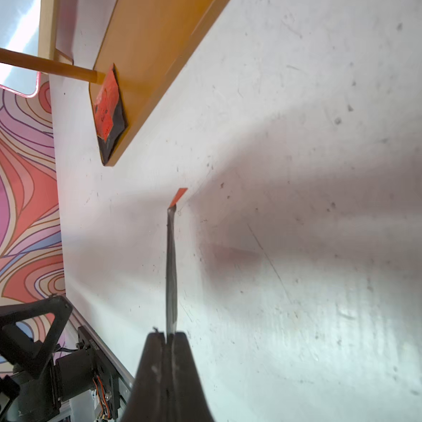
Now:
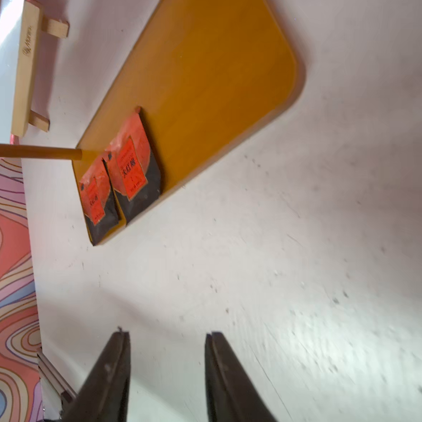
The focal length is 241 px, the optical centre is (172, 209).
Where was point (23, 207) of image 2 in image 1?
[53, 160]
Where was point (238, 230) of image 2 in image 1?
[236, 87]
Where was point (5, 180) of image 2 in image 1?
[38, 134]
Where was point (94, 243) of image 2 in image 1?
[105, 163]
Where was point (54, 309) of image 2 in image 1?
[75, 245]
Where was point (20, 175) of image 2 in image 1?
[51, 130]
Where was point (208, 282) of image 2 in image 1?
[205, 162]
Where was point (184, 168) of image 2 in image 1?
[183, 37]
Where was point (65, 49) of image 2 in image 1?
out of view
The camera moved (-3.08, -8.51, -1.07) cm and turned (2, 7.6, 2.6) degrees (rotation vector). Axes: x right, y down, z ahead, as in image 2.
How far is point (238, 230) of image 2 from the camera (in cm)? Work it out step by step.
Same point in image 1: (236, 87)
Lens distortion: small, but non-square pixels can throw off triangulation
Depth by eye ≈ 17.6 cm
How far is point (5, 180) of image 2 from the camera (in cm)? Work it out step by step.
Same point in image 1: (38, 134)
Lens distortion: small, but non-square pixels can throw off triangulation
Depth by eye ≈ 64.6 cm
